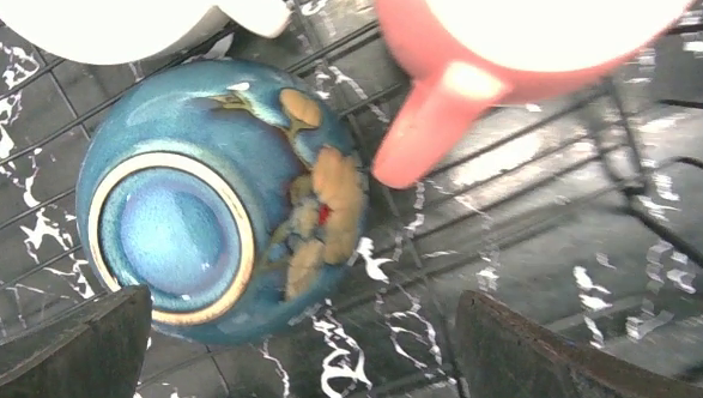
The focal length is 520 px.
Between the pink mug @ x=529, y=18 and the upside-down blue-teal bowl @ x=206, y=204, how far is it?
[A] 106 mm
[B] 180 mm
[A]
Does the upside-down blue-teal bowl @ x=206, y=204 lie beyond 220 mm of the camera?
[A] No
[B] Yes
[A]
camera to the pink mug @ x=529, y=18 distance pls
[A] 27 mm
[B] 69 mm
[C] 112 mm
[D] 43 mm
[C]
